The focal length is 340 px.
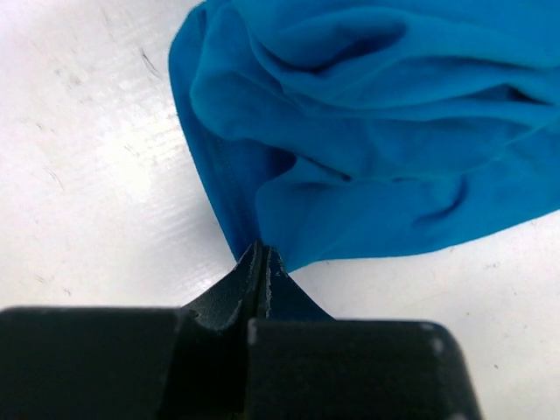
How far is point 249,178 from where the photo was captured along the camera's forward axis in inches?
6.67

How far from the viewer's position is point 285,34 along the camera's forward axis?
0.114 m

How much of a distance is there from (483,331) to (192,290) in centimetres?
19.4

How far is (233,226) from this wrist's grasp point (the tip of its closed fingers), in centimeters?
3.8

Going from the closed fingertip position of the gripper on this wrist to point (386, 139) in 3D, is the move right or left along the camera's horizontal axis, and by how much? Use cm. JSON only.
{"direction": "right", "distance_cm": 5.3}

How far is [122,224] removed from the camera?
0.605 ft

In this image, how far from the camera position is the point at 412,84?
5.07 inches

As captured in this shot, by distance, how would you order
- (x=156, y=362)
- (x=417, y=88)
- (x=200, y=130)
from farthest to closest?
(x=200, y=130)
(x=417, y=88)
(x=156, y=362)

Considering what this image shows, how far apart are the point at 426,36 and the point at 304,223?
0.320 ft

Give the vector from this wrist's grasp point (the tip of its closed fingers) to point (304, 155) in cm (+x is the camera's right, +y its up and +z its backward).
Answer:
(1.7, 4.4, -0.7)

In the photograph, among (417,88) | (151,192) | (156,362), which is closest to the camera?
(156,362)

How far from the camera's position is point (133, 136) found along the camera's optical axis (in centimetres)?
17.5

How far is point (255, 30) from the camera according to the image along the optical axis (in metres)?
0.115

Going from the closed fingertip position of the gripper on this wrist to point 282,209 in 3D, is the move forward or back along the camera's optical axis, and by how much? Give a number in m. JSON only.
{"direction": "forward", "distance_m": 0.022}

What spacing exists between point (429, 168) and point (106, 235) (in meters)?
0.168

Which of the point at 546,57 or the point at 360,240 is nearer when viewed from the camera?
the point at 546,57

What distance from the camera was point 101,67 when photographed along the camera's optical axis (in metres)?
0.166

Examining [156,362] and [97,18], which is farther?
[97,18]

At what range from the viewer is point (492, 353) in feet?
0.766

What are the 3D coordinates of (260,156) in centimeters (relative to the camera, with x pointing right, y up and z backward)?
(-0.9, 2.7, -16.6)

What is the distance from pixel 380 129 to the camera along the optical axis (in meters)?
0.147

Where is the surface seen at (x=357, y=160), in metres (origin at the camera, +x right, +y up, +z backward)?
(0.035, 0.023, -0.154)

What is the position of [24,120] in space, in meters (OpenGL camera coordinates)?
(-0.126, 0.045, -0.167)

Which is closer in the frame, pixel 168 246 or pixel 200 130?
pixel 200 130

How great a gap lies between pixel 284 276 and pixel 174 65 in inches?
4.49

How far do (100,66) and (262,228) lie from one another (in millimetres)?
112
